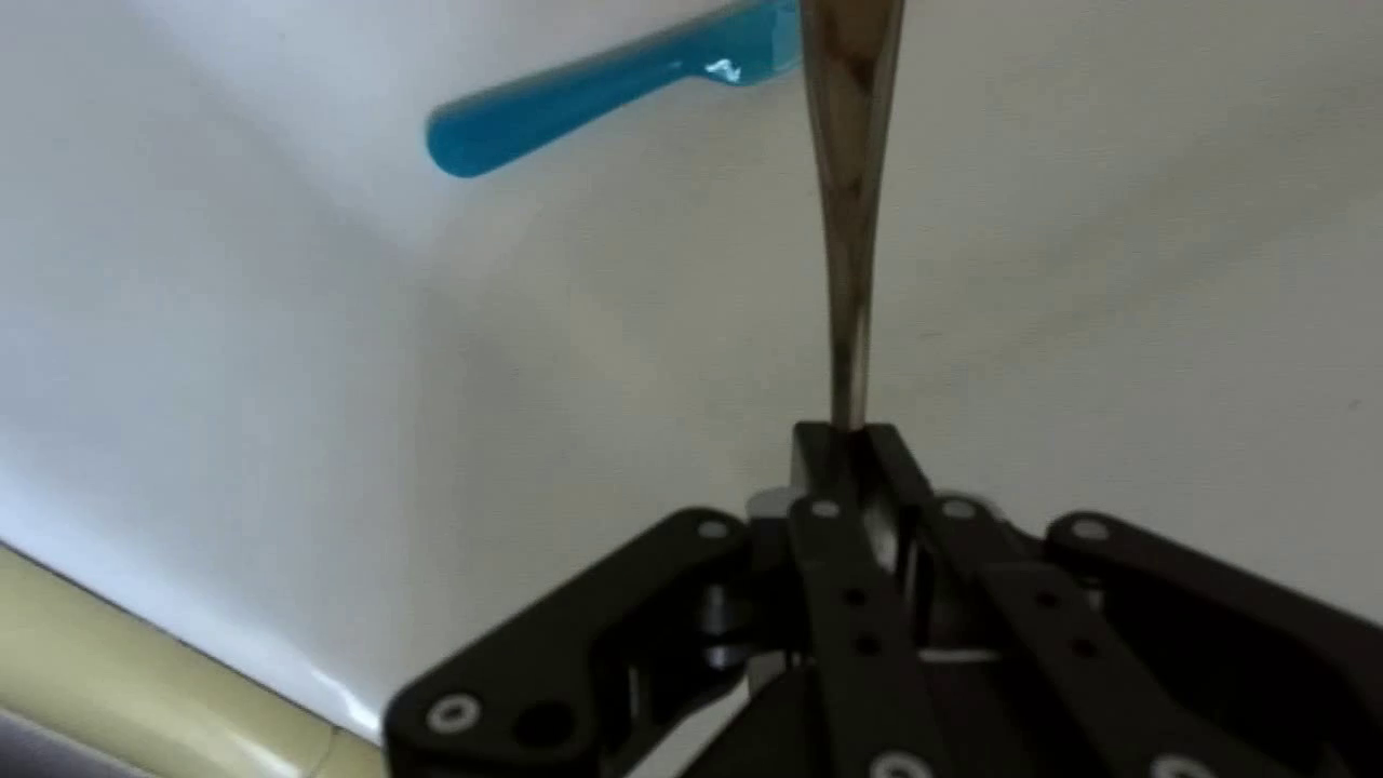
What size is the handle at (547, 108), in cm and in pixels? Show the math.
Real size ≈ 9.3 cm
Opposite edges: (430, 152), (694, 55)
Size in pixels = √((694 - 430)² + (152 - 55)²) = 281 px
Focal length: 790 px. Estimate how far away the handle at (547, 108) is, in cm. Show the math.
Distance from the camera = focal length × real size / size in pixels = 790 × 9.3 / 281 = 26.1 cm
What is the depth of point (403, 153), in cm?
27.0
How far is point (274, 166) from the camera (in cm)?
26.5
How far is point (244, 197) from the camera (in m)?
0.27
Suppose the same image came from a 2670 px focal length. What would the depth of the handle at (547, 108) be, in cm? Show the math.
Distance from the camera = focal length × real size / size in pixels = 2670 × 9.3 / 281 = 88.4 cm
